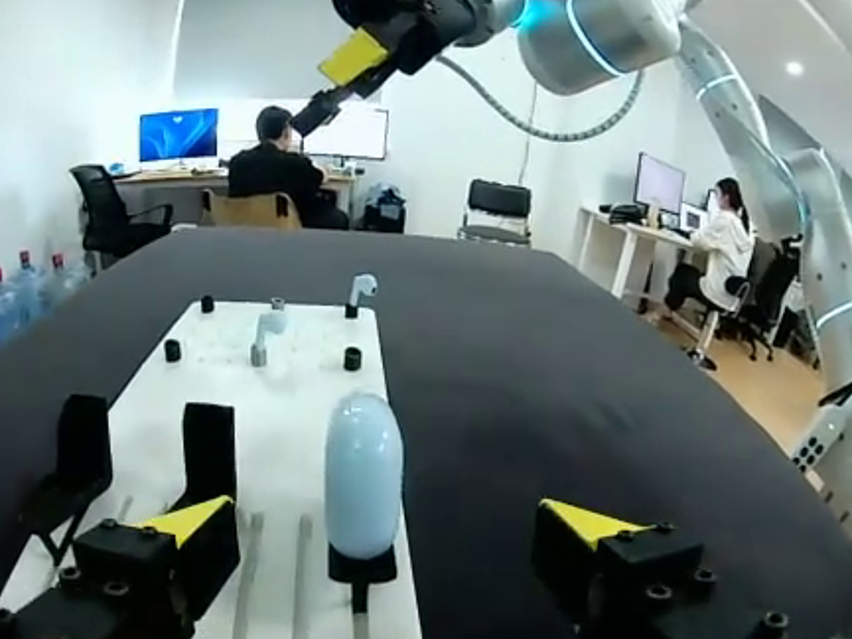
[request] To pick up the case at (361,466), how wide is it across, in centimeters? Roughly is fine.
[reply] Maybe 2 centimeters.
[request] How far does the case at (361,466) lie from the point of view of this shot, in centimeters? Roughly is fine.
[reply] Approximately 11 centimeters.
